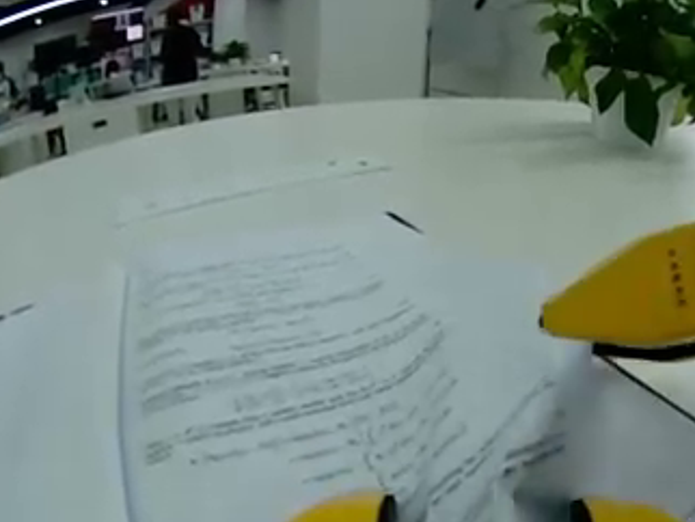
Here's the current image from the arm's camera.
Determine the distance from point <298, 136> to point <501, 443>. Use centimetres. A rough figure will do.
59 cm

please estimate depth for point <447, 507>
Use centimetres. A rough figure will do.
11 cm

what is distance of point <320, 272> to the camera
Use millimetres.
251 mm

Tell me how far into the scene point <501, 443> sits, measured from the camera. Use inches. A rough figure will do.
5 in

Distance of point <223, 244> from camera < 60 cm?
Yes

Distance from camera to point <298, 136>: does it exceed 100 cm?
No

